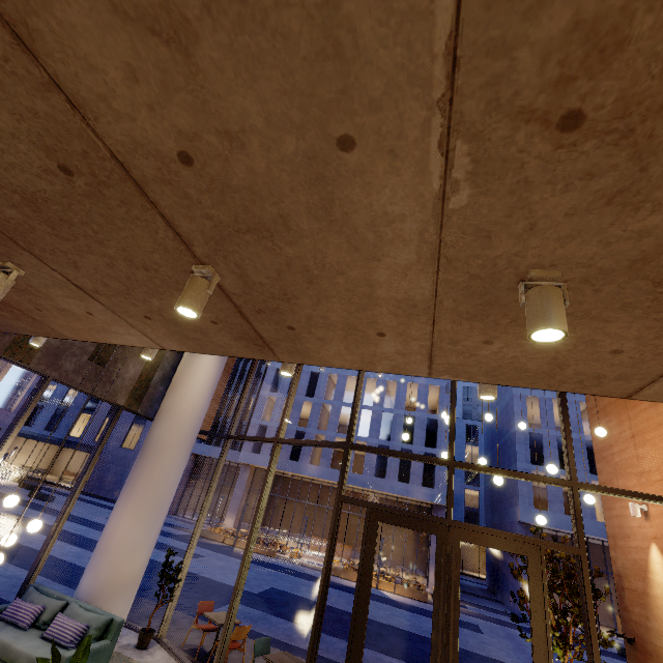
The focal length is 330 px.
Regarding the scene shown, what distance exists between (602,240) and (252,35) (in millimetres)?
1565

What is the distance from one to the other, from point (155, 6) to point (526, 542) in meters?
7.31

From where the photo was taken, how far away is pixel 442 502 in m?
26.5

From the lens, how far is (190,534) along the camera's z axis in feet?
83.6

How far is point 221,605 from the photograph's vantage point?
1198 cm

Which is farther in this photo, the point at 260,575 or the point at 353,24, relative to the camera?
the point at 260,575

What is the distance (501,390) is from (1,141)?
38396 mm

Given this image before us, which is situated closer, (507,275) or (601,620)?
(507,275)

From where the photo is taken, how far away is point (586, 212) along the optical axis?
1.33 m

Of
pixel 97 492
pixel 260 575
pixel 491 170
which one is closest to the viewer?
pixel 491 170

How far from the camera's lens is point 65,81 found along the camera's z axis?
1302 millimetres

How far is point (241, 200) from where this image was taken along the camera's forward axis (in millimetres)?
1650

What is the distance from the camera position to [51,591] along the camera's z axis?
6.55 meters

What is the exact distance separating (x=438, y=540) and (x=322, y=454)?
2602cm

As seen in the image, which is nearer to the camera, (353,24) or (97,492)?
(353,24)

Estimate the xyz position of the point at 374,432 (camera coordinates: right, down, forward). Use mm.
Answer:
(3947, 9274, 30438)

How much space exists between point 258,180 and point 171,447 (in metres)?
8.54

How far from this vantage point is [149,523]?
7680mm

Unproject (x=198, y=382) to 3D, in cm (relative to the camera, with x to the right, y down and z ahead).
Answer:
(-367, 141, 914)

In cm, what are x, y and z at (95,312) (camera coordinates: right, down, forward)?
(-238, -19, 335)

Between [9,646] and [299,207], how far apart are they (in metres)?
8.41

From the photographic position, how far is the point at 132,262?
93.5 inches

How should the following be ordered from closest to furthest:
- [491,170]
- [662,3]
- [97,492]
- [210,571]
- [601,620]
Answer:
[662,3], [491,170], [210,571], [601,620], [97,492]
